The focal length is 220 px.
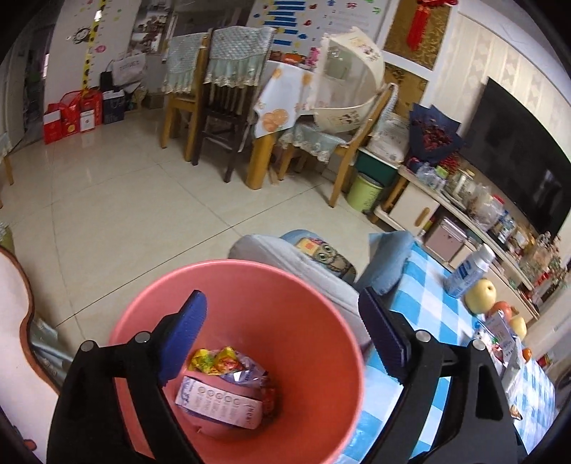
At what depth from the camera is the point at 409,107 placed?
3.970 ft

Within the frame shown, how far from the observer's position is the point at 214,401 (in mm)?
244

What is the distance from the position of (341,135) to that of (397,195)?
54.2cm

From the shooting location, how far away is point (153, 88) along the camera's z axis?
2.167 m

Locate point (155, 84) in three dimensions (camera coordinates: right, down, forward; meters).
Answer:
(-1.765, -2.075, 2.139)

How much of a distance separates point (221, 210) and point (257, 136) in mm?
449

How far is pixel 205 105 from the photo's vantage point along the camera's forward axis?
1152mm

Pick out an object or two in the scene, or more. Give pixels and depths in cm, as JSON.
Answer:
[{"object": "pink bin", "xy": [303, 321], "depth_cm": 21.4}, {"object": "TV cabinet", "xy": [462, 217], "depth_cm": 102.6}, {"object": "blue-checked table", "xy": [425, 314], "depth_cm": 30.1}, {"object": "green bin", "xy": [364, 193], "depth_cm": 144.6}, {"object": "white carton", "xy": [218, 403], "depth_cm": 24.4}]

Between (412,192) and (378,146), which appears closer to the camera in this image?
(412,192)

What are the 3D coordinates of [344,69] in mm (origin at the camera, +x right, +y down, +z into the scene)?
(376, -980, 1000)

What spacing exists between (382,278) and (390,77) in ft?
5.314

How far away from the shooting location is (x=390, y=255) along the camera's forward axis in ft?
1.303

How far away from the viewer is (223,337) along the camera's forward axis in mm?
281

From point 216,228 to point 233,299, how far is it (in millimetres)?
811

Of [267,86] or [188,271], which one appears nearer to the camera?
[188,271]

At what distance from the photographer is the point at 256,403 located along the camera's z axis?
0.261m

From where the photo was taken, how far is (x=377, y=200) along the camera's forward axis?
4.770 feet

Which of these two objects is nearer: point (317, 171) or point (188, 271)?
point (188, 271)
